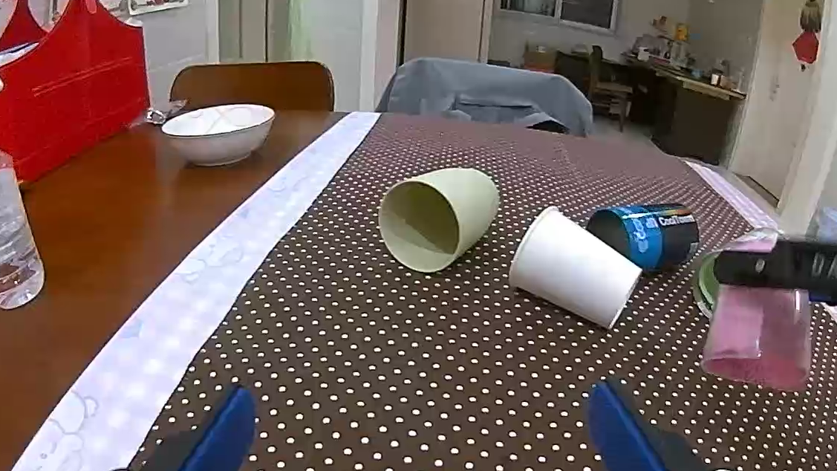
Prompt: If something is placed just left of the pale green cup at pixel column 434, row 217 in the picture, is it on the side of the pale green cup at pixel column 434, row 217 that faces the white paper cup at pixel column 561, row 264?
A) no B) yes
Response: A) no

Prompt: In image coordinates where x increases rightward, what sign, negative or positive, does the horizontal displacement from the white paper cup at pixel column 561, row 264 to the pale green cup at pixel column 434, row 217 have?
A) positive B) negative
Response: B) negative

